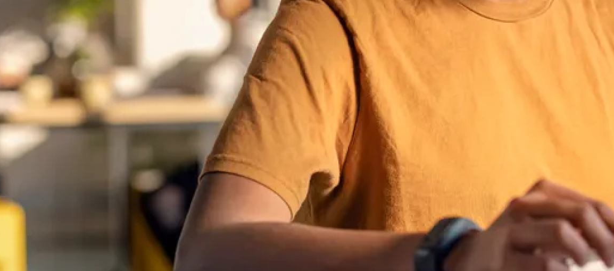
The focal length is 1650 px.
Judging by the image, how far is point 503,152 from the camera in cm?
179

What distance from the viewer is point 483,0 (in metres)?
1.88

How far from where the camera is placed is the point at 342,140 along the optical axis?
180 centimetres

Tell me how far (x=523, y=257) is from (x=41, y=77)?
5.84m

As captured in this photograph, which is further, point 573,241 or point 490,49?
point 490,49

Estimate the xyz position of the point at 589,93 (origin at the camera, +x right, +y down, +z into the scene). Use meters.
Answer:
(0.32, -0.05, 1.86)

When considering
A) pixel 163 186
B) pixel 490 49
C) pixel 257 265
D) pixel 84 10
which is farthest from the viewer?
pixel 84 10

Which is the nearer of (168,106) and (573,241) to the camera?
(573,241)

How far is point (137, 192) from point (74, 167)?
244cm

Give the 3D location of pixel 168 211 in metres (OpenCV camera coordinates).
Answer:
(-0.53, 0.29, 6.42)

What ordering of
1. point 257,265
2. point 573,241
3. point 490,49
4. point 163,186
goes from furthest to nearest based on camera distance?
point 163,186, point 490,49, point 257,265, point 573,241

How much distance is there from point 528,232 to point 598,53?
2.14 ft

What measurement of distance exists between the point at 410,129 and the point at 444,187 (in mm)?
72

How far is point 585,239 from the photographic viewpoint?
1278 millimetres

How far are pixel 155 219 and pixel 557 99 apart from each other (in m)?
4.68

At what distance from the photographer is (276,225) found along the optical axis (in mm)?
1573

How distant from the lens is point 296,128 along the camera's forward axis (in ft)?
5.61

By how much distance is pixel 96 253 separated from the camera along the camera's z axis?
30.6 feet

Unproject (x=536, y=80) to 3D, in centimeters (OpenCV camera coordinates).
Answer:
(26, -6, 184)

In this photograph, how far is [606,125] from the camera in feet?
6.08

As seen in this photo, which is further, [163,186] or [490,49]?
[163,186]

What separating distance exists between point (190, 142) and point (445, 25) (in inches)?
268

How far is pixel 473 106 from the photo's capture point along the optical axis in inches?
70.6
